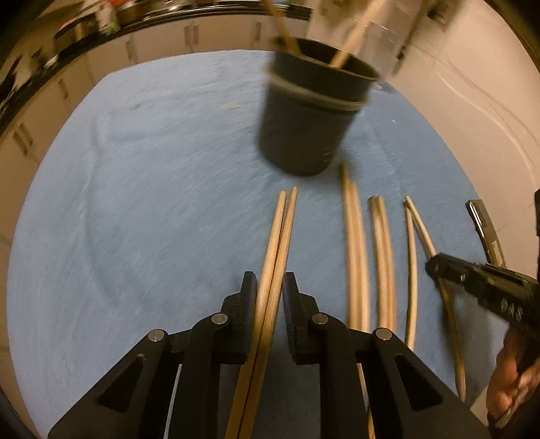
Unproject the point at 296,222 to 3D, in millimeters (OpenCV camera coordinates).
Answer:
(22, -2, 159)

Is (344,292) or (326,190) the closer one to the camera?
(344,292)

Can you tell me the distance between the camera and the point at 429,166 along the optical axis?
0.236 metres

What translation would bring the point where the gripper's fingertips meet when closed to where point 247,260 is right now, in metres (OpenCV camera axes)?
(-0.014, -0.010, 0.010)

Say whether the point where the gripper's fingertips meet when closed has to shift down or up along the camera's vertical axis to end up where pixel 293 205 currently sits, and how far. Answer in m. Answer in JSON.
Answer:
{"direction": "up", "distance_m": 0.050}

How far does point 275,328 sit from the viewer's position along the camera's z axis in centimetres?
12.1

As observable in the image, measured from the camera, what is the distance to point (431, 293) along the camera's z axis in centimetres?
14.4

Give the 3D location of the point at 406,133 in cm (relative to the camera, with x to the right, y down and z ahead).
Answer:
(23.1, -15.3, 26.7)

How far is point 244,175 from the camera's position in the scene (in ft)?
0.569

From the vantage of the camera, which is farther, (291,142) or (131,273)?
(291,142)

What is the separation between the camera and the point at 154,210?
147 mm

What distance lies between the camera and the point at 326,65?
0.094 meters

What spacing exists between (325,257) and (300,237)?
0.024m

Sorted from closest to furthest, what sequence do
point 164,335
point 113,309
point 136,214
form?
point 164,335, point 113,309, point 136,214

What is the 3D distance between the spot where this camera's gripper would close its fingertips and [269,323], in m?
0.029

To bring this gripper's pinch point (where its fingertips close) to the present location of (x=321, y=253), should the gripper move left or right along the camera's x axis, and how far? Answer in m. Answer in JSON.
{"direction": "right", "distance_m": 0.040}

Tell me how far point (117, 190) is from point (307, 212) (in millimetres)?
170

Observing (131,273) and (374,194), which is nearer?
(131,273)

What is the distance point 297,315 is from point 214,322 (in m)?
0.035

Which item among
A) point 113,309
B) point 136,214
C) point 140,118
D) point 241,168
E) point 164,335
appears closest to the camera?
point 164,335

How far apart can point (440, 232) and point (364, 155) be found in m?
0.131

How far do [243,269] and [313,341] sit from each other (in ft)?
0.254

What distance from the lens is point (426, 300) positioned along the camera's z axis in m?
0.140

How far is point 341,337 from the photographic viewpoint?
65mm

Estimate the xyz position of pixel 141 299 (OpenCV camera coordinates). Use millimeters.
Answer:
(-86, 51, 116)

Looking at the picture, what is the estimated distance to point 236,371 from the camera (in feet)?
0.341

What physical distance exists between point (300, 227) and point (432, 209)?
178mm
